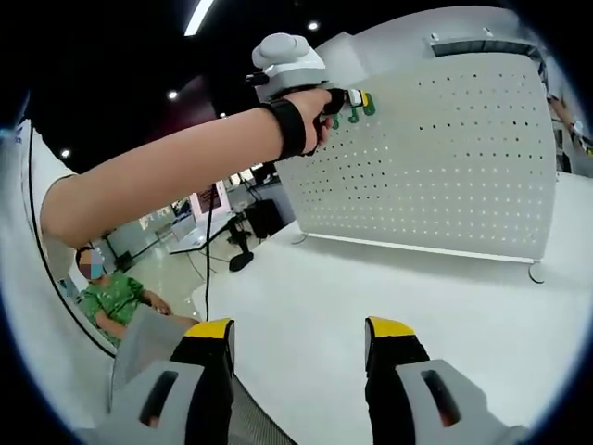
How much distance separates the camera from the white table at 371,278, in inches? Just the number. 14.5
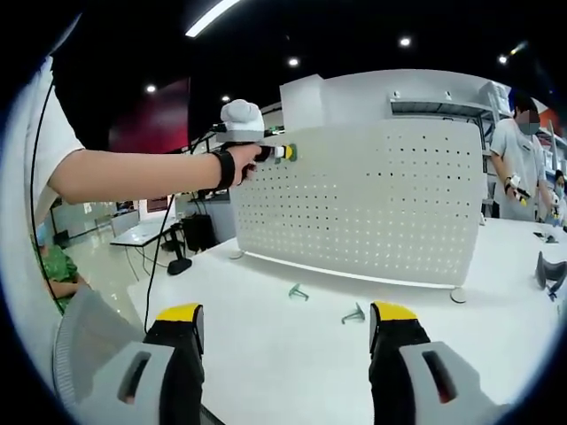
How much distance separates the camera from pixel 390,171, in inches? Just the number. 13.0
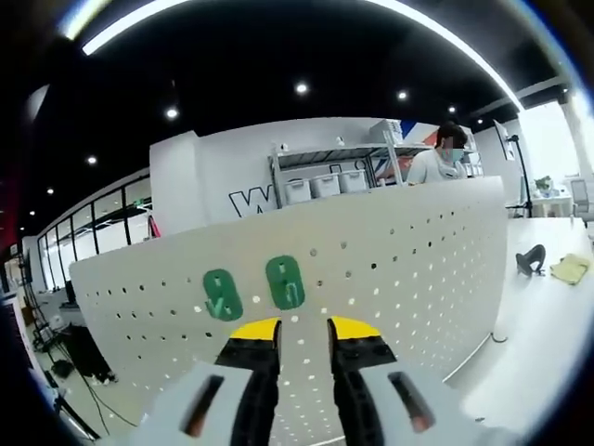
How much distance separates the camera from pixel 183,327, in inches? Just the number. 5.2
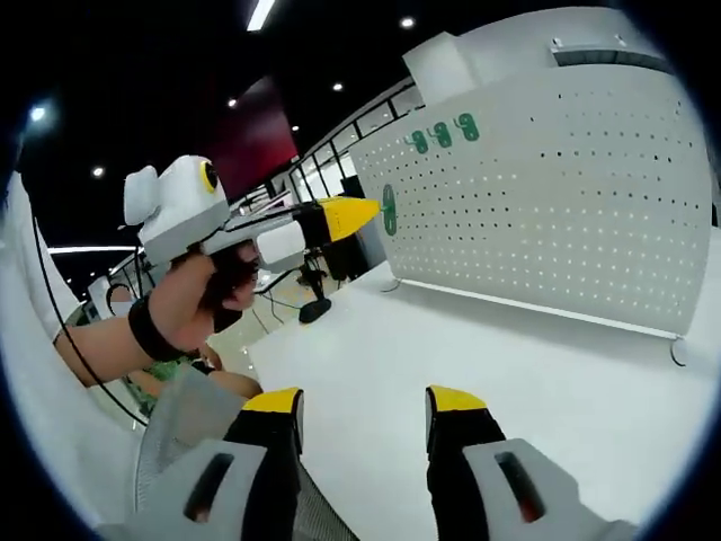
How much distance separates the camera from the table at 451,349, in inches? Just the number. 13.8
